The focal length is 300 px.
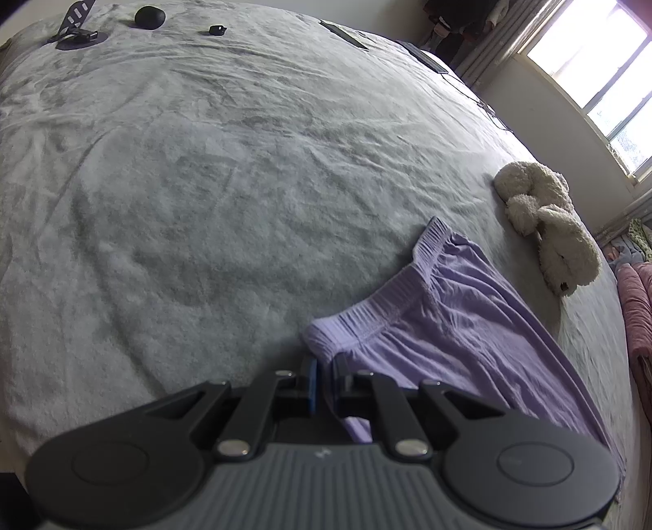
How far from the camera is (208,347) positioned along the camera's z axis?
152 mm

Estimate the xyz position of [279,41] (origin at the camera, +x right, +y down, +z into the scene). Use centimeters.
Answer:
(-7.9, -45.8, 42.9)

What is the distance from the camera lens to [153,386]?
12.9 cm

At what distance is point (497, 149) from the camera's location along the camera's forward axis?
693 millimetres

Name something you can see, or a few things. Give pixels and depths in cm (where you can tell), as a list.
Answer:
- curtain [501, 45]
- wide bed [228, 196]: 20.5 cm
- window [591, 69]

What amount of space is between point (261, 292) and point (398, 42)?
4.741 ft

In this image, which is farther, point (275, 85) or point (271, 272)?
point (275, 85)

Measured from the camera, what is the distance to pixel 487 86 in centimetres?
175.1

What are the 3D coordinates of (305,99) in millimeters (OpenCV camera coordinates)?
(-21, -235, 330)

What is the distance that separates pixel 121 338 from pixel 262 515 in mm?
131

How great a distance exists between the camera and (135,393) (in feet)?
0.404

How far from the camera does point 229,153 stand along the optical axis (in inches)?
9.04

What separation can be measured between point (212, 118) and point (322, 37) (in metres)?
0.567

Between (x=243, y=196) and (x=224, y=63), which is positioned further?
(x=224, y=63)

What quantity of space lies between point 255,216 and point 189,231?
4.8 centimetres

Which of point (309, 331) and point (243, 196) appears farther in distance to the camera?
point (243, 196)

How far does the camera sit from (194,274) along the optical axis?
16.8cm

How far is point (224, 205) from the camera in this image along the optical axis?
0.656ft
